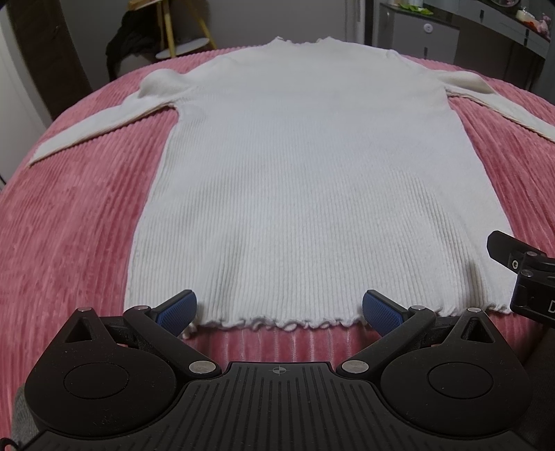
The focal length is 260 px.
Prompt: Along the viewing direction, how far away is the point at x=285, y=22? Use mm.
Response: 1401

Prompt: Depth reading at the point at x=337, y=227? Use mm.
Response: 196

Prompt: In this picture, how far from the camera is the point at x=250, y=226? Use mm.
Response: 203

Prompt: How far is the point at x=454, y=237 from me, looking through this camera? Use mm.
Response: 173

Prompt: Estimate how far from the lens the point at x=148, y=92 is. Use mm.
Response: 373

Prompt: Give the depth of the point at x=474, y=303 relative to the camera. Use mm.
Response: 147

